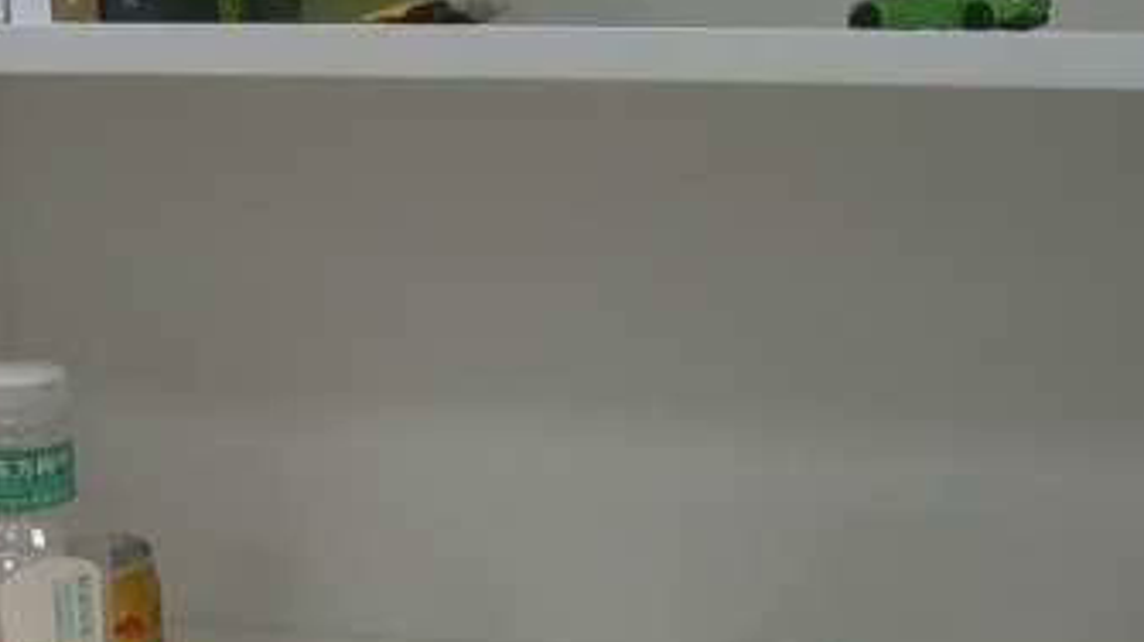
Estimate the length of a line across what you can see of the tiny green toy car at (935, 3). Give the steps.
True size: about 7.6 cm
Edge pixels: (858, 3), (1050, 3)
Apparent size = 1050 - 858 = 192 px
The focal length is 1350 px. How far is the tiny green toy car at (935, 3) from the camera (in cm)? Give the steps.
Depth = focal length * true size / apparent size = 1350 * 7.6 / 192 = 53.4 cm
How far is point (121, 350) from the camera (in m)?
0.771
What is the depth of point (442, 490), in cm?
76.2
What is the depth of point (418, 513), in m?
0.768
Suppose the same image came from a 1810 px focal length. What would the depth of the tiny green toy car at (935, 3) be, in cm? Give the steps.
Depth = focal length * true size / apparent size = 1810 * 7.6 / 192 = 71.6 cm
